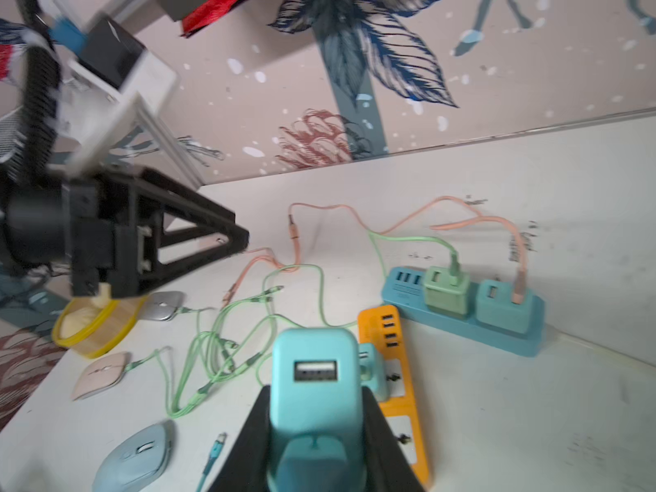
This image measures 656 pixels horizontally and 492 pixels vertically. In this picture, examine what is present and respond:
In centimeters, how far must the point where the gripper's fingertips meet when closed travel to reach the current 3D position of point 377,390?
17.2

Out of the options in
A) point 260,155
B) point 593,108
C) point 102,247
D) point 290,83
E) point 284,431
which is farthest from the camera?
point 260,155

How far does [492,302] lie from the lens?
0.249 m

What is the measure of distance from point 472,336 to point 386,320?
0.089 metres

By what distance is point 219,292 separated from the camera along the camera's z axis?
1.684ft

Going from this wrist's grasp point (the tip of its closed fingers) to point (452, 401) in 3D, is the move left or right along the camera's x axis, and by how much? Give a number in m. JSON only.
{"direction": "right", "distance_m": 0.126}

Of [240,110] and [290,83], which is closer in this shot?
[290,83]

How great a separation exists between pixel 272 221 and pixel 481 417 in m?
0.465

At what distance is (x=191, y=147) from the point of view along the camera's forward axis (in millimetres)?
820

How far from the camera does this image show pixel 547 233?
35.2cm

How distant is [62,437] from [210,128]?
679 mm

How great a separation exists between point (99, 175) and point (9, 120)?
0.645 m

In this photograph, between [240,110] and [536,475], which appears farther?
[240,110]

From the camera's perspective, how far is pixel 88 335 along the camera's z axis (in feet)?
1.625

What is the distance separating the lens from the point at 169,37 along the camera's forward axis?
0.595 meters

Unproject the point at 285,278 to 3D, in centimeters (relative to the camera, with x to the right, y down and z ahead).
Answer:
(-7.5, 5.1, 47.0)

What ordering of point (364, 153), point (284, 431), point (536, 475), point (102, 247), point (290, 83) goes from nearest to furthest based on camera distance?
point (284, 431) < point (102, 247) < point (536, 475) < point (290, 83) < point (364, 153)

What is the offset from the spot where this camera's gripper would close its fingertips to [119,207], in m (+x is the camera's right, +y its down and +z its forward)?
(-0.118, -0.071, 0.060)

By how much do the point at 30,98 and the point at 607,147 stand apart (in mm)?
600

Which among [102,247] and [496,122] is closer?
[102,247]

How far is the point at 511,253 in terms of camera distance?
1.158ft

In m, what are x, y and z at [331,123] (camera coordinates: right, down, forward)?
(0.006, -0.257, 0.618)

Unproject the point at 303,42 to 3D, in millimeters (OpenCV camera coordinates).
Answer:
(-48, -362, 520)

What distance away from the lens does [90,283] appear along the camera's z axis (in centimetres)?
15.0

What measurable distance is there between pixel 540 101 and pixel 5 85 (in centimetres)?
102.0

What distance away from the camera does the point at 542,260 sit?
1.096 ft

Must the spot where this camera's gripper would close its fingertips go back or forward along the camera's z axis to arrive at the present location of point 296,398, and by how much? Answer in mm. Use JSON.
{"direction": "back", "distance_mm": 20}
